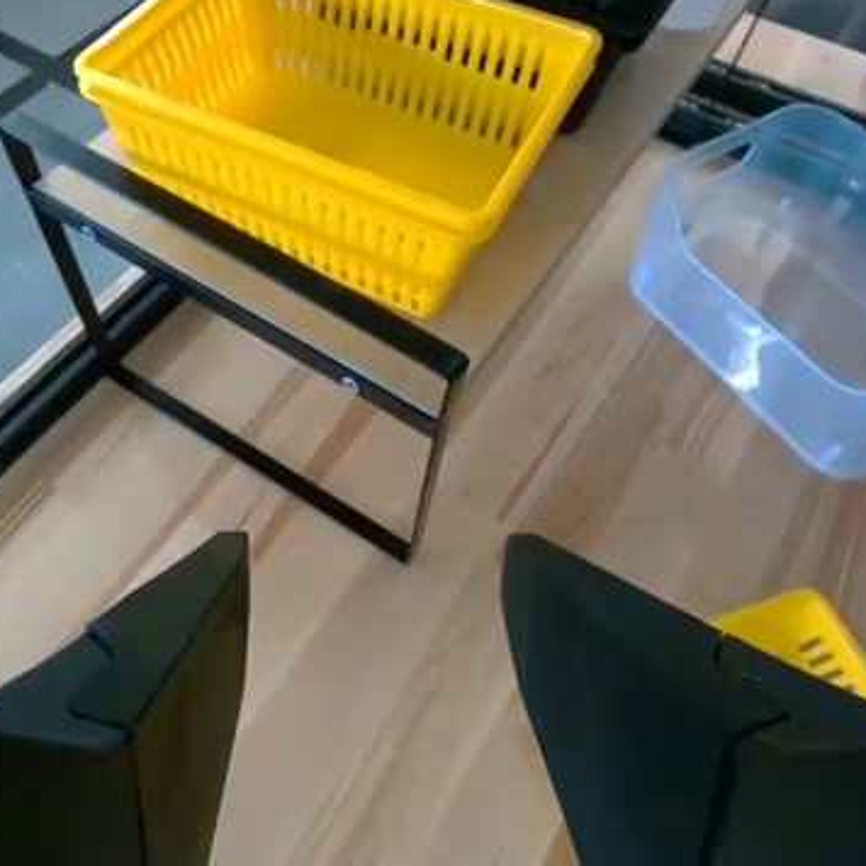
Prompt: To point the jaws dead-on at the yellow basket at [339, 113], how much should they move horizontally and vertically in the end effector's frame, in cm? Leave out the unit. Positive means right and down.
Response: [-0.3, -7.0]

